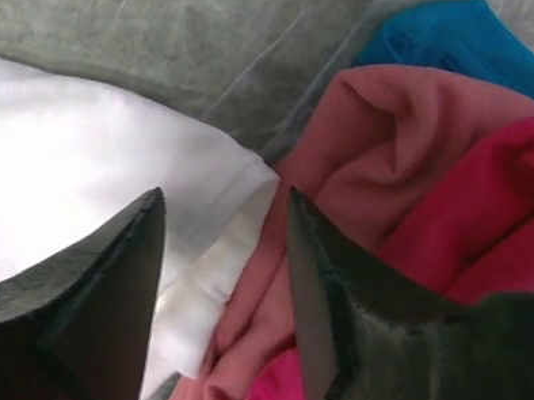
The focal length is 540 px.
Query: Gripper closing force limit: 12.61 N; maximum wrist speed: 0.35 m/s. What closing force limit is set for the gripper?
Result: The gripper's closing force limit is 12.61 N.
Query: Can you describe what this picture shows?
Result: Two dark gripper fingers are positioned over a white cloth and a pile of pink, red and blue cloth on a grey surface.
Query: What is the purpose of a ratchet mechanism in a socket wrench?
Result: It lets the handle swing back freely while turning the fastener in only one direction.
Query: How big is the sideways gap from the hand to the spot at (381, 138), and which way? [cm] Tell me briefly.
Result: Around 4.3 centimeters to the right.
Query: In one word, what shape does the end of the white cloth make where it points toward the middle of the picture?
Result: Pointed
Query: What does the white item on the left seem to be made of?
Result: Soft fabric
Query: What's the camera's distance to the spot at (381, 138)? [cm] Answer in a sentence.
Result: I'd estimate 14.6 centimeters.
